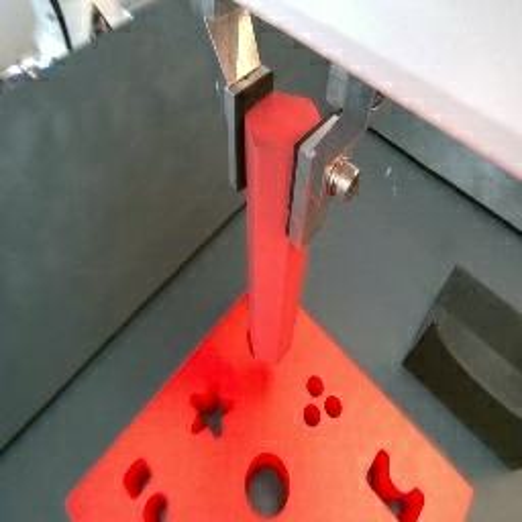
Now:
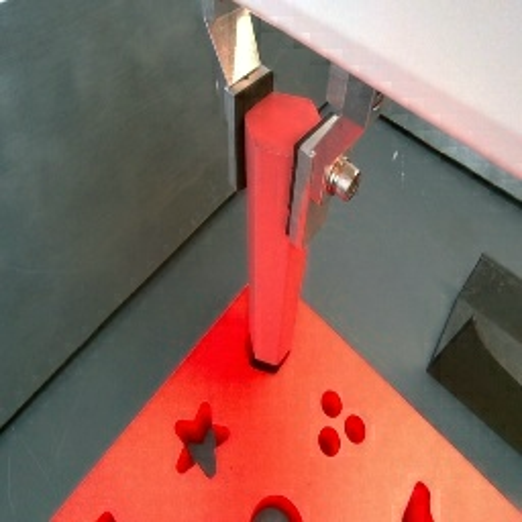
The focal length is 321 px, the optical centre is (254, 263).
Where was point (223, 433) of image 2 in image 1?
[228, 406]
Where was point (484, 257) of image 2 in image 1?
[457, 269]
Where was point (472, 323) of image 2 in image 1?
[433, 325]
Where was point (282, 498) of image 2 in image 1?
[273, 455]
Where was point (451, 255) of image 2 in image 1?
[432, 265]
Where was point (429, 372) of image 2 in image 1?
[403, 364]
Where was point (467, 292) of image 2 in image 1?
[442, 298]
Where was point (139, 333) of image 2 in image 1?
[161, 324]
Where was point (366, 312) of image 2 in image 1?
[353, 313]
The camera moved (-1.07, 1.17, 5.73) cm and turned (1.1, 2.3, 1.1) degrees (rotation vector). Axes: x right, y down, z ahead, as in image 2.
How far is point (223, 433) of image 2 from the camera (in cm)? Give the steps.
In image 1: (228, 406)
Lens distortion: small, but non-square pixels can throw off triangulation
Estimated depth: about 22.3 cm
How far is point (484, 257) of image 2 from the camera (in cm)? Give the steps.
In image 1: (457, 269)
Lens distortion: small
Without the rotation = (457, 269) rotated by (-1.1, -2.3, -1.1) degrees = (440, 271)
Disparity in x = 440 - 484 = -44 px
Pixels from centre = 440 - 254 = 186 px
Depth = (focal length * move right - pixels from centre * move ahead) / disparity = (321 * (-1.07) - 186 * 5.73) / (-44) = (-343.47 - 1065.78) / (-44) = -1409.25 / (-44) = 32.0 cm
